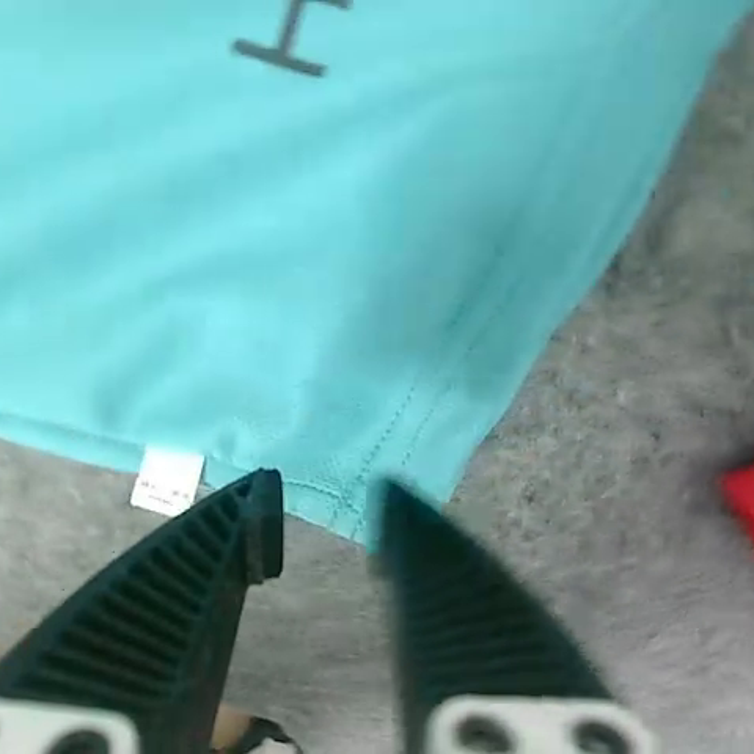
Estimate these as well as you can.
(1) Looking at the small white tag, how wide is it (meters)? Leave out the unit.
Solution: 0.016
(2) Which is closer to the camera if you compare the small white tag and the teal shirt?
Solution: teal shirt
